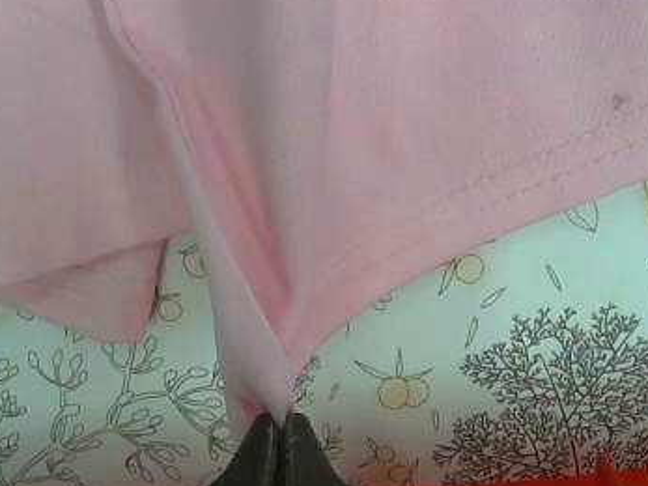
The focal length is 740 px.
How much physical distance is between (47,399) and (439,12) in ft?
0.501

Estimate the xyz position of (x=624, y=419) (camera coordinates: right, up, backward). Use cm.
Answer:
(9.1, -5.3, -22.1)

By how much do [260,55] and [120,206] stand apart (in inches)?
2.05

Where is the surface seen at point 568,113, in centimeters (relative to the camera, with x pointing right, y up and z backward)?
(5.7, 3.0, -17.8)

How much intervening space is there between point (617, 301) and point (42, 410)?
6.73 inches

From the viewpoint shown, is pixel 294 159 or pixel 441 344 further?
pixel 441 344

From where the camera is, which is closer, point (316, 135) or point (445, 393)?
point (316, 135)

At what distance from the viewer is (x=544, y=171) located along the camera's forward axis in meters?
0.183

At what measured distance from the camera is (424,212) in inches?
7.35

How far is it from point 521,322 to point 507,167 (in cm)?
4.9

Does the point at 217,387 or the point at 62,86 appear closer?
the point at 62,86

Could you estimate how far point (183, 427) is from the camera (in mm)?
219

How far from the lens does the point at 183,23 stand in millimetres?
169

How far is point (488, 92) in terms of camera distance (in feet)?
0.582

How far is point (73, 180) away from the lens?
17.9 centimetres

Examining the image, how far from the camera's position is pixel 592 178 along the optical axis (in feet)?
0.601

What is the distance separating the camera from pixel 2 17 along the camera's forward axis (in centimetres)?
16.8
